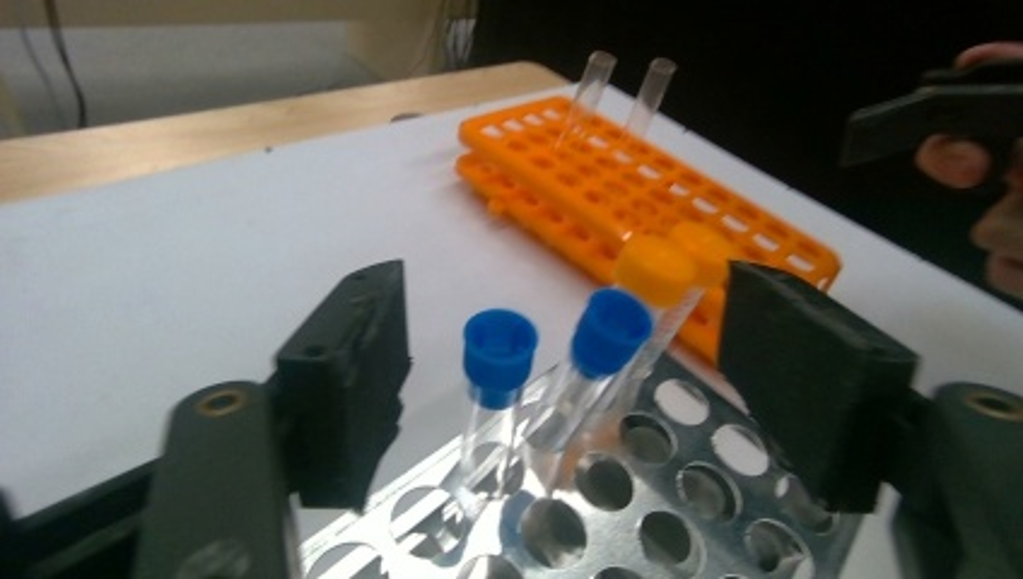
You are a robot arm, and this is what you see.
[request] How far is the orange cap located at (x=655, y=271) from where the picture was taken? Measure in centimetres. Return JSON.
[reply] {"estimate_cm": 13.9}
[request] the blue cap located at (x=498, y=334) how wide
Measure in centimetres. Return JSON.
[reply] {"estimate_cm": 1.4}
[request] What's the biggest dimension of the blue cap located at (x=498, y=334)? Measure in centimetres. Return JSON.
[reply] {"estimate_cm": 2.2}
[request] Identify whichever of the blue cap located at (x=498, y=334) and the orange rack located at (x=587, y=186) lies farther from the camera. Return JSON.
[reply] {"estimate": "orange rack"}
